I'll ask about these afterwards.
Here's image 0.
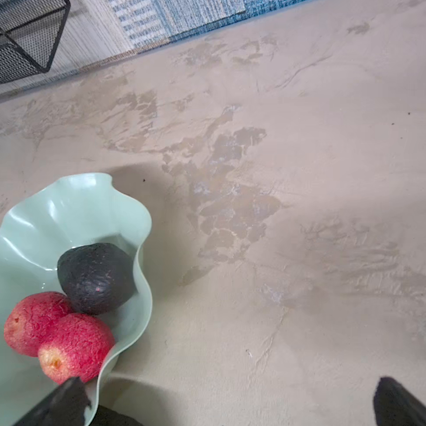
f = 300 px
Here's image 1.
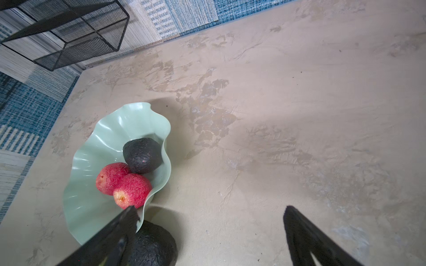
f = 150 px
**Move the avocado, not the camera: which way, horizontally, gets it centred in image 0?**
Right

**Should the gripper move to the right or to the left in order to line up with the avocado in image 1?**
Left

